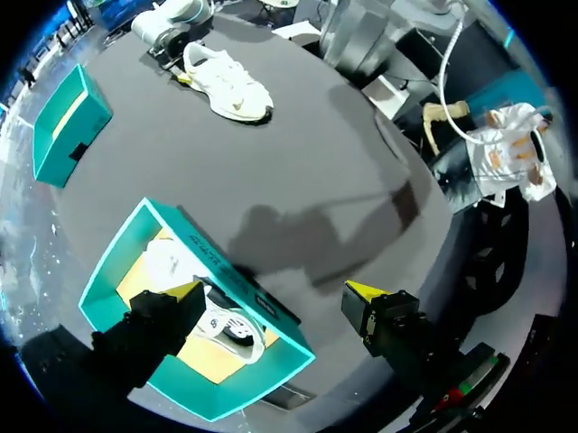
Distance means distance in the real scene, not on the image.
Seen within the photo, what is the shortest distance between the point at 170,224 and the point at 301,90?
0.459 metres

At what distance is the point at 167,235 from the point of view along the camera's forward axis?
1.159 ft

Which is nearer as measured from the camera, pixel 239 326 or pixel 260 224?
pixel 239 326

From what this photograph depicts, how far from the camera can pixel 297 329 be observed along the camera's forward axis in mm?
334

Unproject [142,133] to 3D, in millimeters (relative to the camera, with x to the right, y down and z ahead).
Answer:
(-361, -213, 359)

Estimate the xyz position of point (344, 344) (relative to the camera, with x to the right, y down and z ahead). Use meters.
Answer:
(0.164, 0.340, 0.403)

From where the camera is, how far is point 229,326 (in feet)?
1.028

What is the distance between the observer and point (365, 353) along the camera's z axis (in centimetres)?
41.2

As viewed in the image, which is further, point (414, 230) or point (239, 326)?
point (414, 230)

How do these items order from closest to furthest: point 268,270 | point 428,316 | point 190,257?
point 190,257, point 268,270, point 428,316

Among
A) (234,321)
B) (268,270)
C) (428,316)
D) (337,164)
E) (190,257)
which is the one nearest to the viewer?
(190,257)

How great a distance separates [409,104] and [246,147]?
3.890 feet

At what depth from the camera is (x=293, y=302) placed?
39.1 centimetres

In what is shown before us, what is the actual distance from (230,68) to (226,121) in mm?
134

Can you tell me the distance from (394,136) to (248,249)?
1.732ft

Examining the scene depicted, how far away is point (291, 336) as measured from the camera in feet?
0.848

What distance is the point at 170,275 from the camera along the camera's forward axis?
0.286 m

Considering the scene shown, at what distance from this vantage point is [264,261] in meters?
0.389

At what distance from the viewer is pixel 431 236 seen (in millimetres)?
479

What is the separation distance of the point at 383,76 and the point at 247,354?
4.519ft

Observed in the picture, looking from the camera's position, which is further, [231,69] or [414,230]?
[414,230]

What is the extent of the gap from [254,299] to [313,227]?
0.201 meters

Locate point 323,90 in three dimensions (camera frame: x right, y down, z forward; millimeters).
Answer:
(118, -358, 453)
